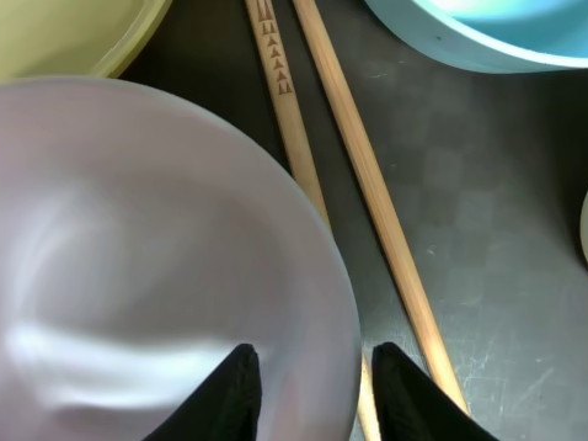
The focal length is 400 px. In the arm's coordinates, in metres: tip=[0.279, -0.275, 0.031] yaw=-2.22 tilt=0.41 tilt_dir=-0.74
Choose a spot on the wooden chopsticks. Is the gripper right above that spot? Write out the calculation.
Wooden chopsticks: at (379, 205)
Where the gripper would land: (307, 364)
Error right in the image ≈ 0.022 m
Error up in the image ≈ 0.038 m
Image right, in the arm's axes = (cos(yaw), sin(yaw)) = (cos(-2.22), sin(-2.22)) = (-0.605, -0.797)
Image up, in the arm's axes = (-sin(yaw), cos(yaw)) = (0.797, -0.605)
Move = error right × image right + error up × image up = 0.022 × (-0.605, -0.797) + 0.038 × (0.797, -0.605) = (0.017, -0.041) m
New position = tip + move = (0.279, -0.275) + (0.017, -0.041) = (0.296, -0.316) m
Distance to move = √(0.017² + (-0.041)²) = 0.044 m
Lined up (within 0.02 m)? 0.044 ≥ 0.02, so no
